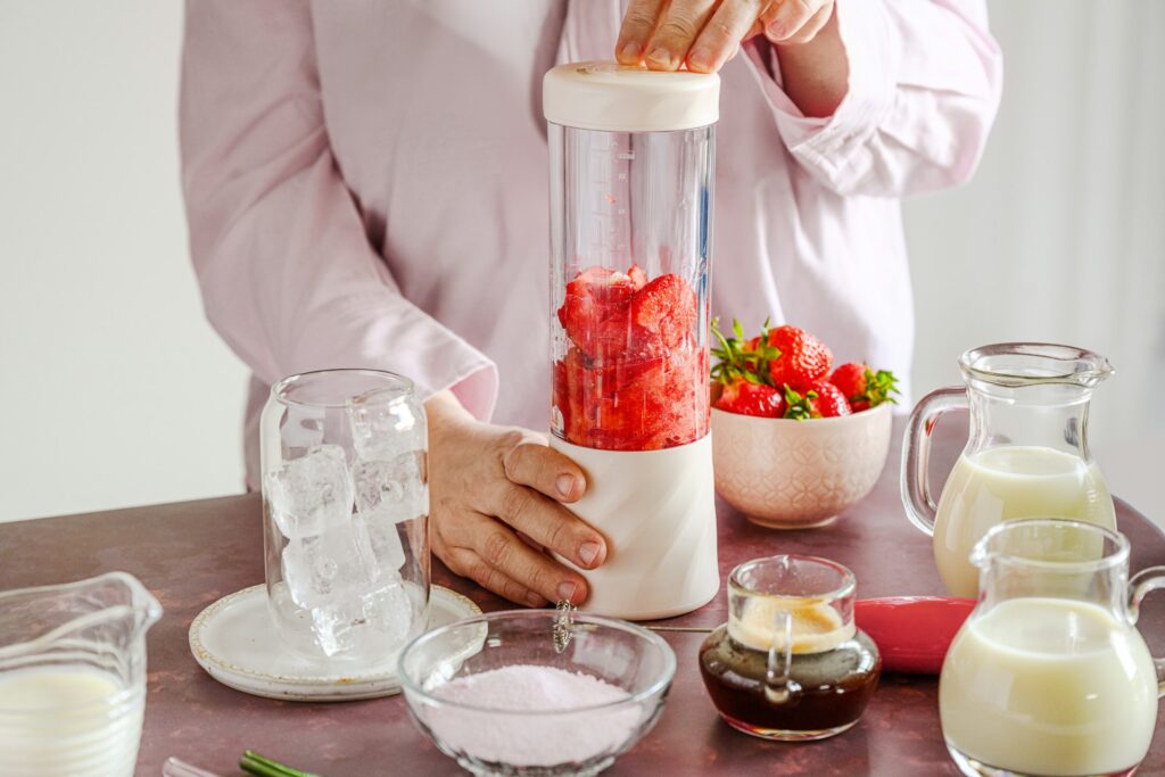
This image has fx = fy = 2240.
- Say the depth of the spot at (878, 510). A rough figure will do. Answer in a sentence.
- The image puts the spot at (878, 510) at a depth of 122 centimeters.
- Quick one: depth of the glass filled with ice cube at (345, 514)? A rough figure will do. Answer in a sentence.
- Along the camera's viewing axis, the glass filled with ice cube at (345, 514) is 102 centimeters out.
- Between the glass jar with brown syrup at (791, 651) and the glass pitcher of milk at (1007, 449), how far is it? A rough figure will do. Answer in a sentence.
- Measured in 3D, the distance from the glass pitcher of milk at (1007, 449) to the glass jar with brown syrup at (791, 651) is 18 centimeters.
- Is the white ceramic plate at (281, 669) less than 58 centimeters away from where the picture was taken? Write 1 for yes and 0 for no.
- 0
- Is the glass pitcher of milk at (1007, 449) nearer to the camera than the spot at (1060, 661), or the other way round? Answer in a sentence.
- Of the spot at (1060, 661) and the glass pitcher of milk at (1007, 449), the one in front from the camera's view is the spot at (1060, 661).
- Say the depth of the portable blender at (636, 323). A rough figure will do. Answer in a sentence.
- The portable blender at (636, 323) lies at roughly 107 centimeters from the camera.
- Quick one: depth of the glass jar with brown syrup at (791, 651)? A rough figure will do. Answer in a sentence.
- The glass jar with brown syrup at (791, 651) lies at roughly 94 centimeters from the camera.
- What's the distance to the spot at (1081, 503) from the camera position? A rough figure will do. Answer in a sentence.
- Measured from the camera, the spot at (1081, 503) is 104 centimeters away.
